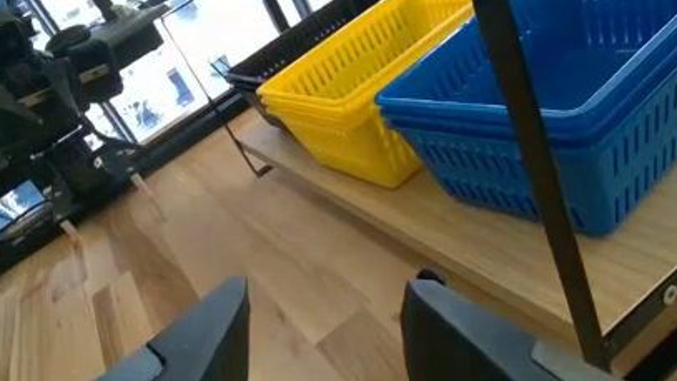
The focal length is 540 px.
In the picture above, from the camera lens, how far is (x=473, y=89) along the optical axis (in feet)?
1.010

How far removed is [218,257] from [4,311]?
0.289m

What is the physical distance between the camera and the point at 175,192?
2.004 feet

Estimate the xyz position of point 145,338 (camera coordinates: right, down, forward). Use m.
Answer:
(-0.147, 0.113, 0.395)

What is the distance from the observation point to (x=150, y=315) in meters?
0.417

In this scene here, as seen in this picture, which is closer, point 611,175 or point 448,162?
point 611,175

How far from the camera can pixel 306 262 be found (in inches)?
15.35

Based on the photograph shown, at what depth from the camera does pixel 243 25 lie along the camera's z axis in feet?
11.002

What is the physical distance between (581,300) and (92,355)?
14.22 inches

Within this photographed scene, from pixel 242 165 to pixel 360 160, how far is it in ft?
0.909

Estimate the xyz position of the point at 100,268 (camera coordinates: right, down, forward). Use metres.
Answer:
(-0.245, 0.081, 0.528)

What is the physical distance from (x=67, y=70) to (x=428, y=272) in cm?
39.6

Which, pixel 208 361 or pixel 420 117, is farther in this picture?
pixel 420 117

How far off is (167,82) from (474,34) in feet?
10.345

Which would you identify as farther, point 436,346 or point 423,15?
point 423,15

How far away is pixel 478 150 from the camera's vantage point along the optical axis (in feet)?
0.785

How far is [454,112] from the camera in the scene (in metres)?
0.229

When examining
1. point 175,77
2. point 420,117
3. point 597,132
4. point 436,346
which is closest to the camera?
point 436,346

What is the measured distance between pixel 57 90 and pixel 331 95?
28.0cm

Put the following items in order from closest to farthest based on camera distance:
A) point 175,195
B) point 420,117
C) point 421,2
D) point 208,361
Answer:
point 208,361 < point 420,117 < point 421,2 < point 175,195

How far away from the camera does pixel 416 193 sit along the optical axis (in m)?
0.324

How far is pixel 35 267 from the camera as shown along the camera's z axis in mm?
606

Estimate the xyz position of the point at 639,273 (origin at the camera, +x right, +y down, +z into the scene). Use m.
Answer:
(0.114, 0.032, 0.219)
